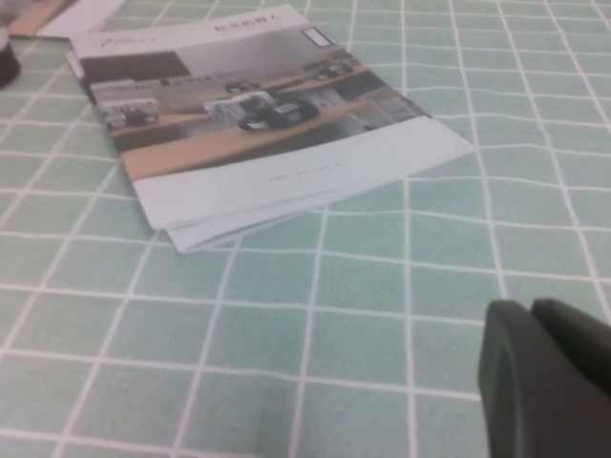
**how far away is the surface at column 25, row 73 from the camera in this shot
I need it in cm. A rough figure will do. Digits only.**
49

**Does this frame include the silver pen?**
Nope.

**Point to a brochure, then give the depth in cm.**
column 259, row 125, 41 centimeters

